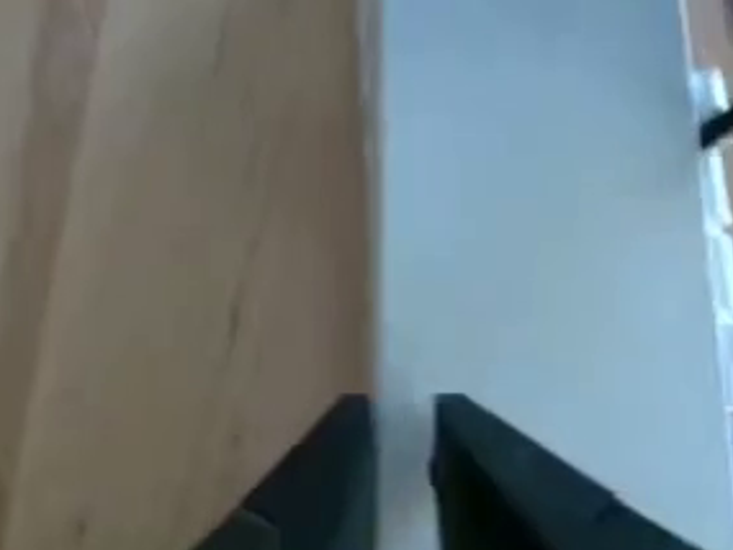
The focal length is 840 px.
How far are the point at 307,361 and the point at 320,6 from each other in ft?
0.266

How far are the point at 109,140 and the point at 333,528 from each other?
0.421 ft

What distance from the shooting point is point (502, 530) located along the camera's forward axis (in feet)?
0.251

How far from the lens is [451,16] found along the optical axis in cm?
13.1

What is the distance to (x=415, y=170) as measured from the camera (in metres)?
0.120

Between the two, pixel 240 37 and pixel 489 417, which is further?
pixel 240 37

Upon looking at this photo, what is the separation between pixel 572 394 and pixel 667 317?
0.019m

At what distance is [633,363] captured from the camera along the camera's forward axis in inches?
4.46

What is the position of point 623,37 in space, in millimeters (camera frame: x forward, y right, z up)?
(132, 40, 37)

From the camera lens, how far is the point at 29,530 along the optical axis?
151 mm

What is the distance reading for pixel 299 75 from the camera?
18.4 cm

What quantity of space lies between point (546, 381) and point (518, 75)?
47 millimetres

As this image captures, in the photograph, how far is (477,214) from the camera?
118mm

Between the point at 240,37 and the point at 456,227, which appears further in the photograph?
the point at 240,37

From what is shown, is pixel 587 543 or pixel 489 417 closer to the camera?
pixel 587 543

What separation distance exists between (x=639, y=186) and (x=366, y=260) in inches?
2.53

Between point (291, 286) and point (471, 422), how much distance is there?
82mm

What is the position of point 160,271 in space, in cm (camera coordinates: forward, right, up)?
(16.8, -4.2, 0.1)

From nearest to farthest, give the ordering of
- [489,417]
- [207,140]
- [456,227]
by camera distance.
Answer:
[489,417] < [456,227] < [207,140]

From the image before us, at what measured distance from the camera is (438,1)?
0.432ft

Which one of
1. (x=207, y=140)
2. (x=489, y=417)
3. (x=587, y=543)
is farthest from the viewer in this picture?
(x=207, y=140)

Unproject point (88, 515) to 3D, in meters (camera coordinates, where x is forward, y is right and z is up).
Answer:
(0.153, -0.052, -0.045)

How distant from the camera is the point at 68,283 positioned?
0.541ft
